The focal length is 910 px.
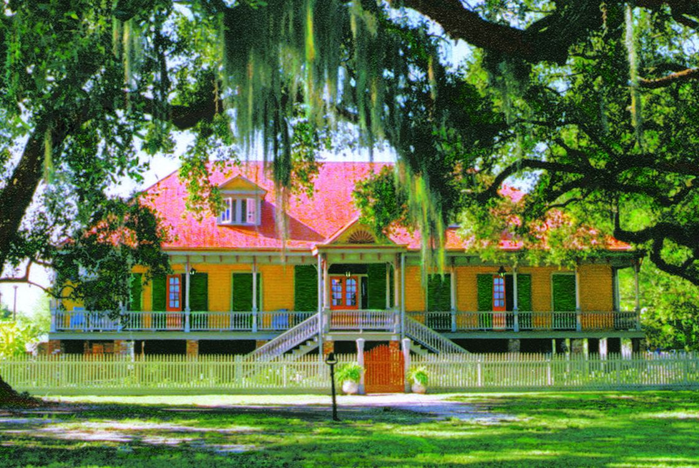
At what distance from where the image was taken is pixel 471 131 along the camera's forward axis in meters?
15.6

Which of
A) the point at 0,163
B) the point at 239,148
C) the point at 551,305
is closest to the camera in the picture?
the point at 239,148

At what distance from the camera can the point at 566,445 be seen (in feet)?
38.8

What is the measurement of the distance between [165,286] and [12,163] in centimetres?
1330

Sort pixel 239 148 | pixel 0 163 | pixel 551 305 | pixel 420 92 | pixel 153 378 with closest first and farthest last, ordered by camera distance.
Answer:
pixel 239 148
pixel 420 92
pixel 0 163
pixel 153 378
pixel 551 305

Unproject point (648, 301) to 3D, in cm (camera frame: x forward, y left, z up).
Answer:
(4444, -1464, -332)

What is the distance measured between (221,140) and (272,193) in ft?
38.7

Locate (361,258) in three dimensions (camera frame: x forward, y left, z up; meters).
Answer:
(28.83, -0.39, -0.76)

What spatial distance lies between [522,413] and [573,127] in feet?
24.9

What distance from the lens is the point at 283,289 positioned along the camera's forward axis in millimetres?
31016

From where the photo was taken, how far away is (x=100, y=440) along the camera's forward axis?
472 inches

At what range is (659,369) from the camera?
2472 centimetres

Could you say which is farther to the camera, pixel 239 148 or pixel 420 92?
pixel 420 92

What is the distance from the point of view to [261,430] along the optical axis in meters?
13.6

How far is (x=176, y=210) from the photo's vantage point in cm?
3058

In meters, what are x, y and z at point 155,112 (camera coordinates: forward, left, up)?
(14.66, 3.14, 1.97)

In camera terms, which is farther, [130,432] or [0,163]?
[0,163]

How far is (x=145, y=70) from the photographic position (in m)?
14.6

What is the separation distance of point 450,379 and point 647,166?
7.93 meters

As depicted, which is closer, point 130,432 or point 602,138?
point 130,432

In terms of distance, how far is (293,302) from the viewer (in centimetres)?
3086

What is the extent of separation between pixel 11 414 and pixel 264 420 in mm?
4543

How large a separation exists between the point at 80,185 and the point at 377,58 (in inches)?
254
